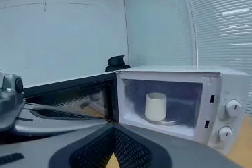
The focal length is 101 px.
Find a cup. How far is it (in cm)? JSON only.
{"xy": [155, 107], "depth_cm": 36.3}
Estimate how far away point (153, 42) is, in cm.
129.4
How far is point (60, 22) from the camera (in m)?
1.56
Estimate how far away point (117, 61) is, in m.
1.69
